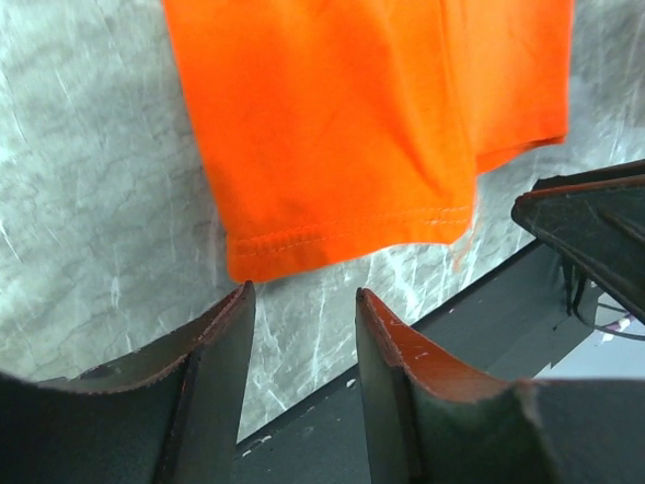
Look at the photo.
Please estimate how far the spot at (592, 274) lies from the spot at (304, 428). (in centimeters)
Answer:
15.4 cm or so.
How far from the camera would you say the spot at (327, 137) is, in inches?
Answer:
6.7 in from the camera.
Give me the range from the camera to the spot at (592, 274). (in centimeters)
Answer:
17.4 cm.
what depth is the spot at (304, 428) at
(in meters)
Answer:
Estimated at 0.221 m.
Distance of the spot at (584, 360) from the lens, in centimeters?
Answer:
About 39.5 cm.
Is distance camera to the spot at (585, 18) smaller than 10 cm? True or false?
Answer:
false
